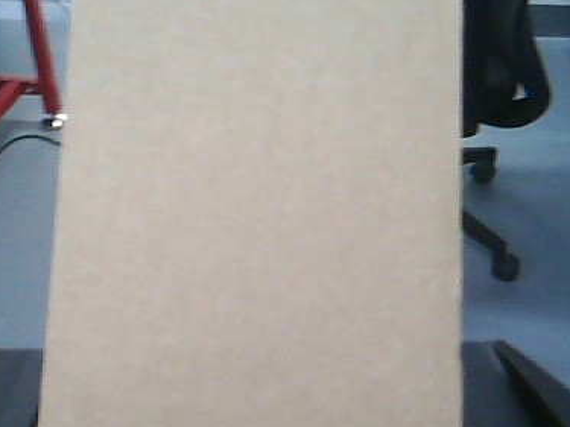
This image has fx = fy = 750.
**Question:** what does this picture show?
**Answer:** a plain tan cardboard surface fills most of the view, with a blue-grey floor, part of a black office chair and a red frame visible around it.

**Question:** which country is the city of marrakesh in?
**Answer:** morocco

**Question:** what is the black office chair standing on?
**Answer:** the blue-grey floor

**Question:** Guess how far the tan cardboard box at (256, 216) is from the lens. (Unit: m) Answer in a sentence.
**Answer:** The camera is 0.080 meters from the tan cardboard box at (256, 216).

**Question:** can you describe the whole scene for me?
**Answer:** a flat, blank piece of tan cardboard or a box blocks the middle of the view. behind it on the right is part of a black chair with wheels, and on the left there's a red frame and a dark cable on the floor. dark shapes show at the bottom corners.

